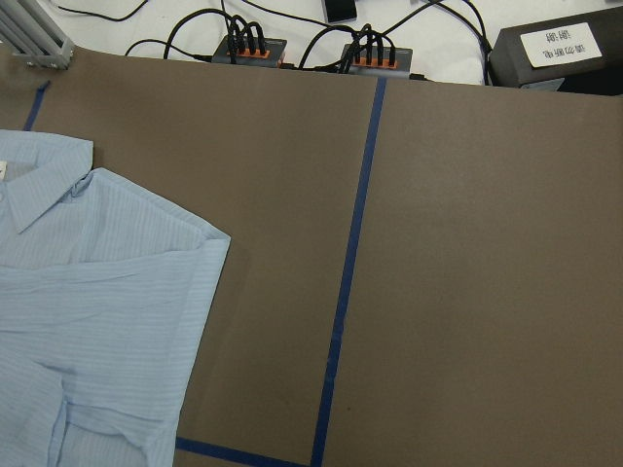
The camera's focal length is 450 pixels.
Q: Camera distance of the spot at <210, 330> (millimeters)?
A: 432 millimetres.
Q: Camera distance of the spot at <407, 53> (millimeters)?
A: 591 millimetres.
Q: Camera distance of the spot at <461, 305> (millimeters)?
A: 413 millimetres.
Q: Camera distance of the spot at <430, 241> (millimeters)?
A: 434 millimetres.
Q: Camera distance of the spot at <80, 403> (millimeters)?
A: 419 millimetres.
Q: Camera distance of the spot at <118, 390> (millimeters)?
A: 417 millimetres.
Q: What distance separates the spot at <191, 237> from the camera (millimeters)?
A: 460 millimetres.
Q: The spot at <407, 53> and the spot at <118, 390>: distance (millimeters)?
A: 519 millimetres.
